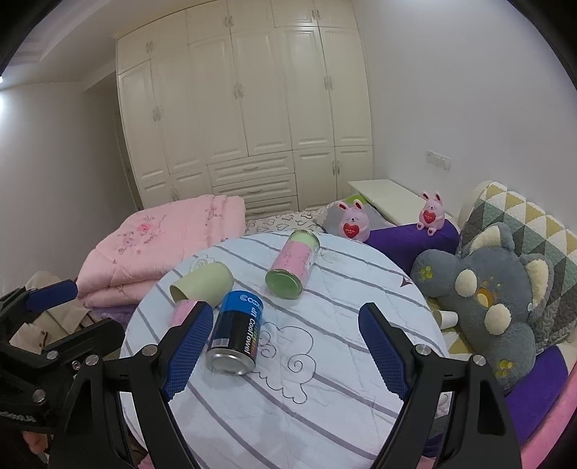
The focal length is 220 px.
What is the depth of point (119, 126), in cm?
242.3
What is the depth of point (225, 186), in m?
1.997
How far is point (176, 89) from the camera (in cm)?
144.9
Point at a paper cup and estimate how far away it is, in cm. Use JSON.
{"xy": [207, 284], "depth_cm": 35.7}
